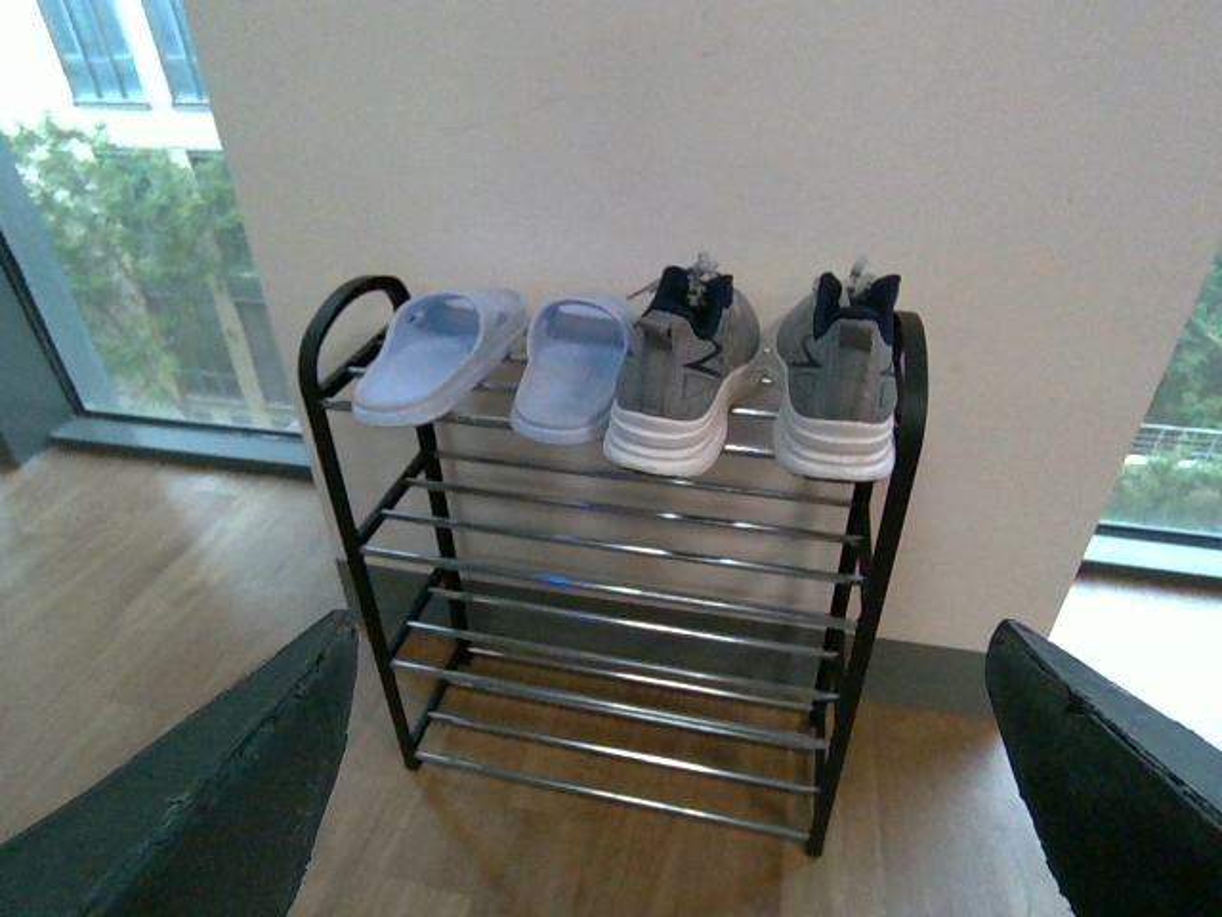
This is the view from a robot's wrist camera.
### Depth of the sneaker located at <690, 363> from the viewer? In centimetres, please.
54.0 centimetres

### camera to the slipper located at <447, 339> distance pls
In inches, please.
24.8 inches

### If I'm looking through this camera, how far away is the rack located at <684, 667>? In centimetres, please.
96.7 centimetres

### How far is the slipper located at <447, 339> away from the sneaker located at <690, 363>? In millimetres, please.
213 millimetres

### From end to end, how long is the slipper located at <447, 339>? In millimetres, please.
151 millimetres

